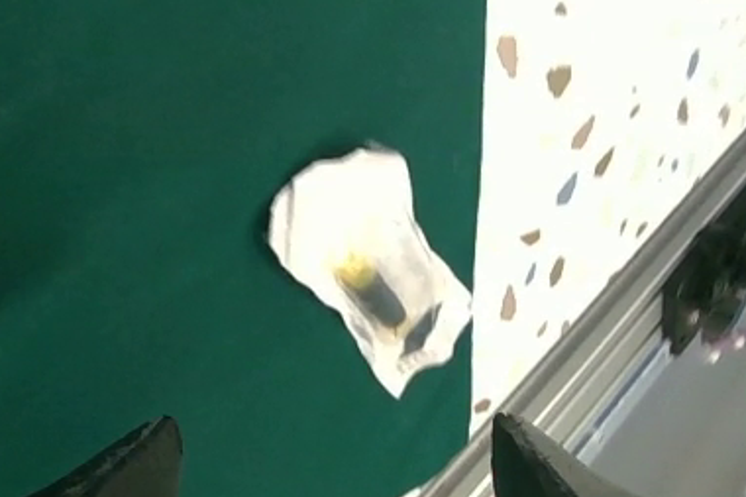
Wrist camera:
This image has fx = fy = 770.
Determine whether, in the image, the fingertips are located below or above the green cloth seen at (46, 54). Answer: below
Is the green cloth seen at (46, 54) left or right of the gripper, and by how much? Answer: 0.06 meters to the left
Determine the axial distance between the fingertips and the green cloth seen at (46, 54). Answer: 0.07 meters
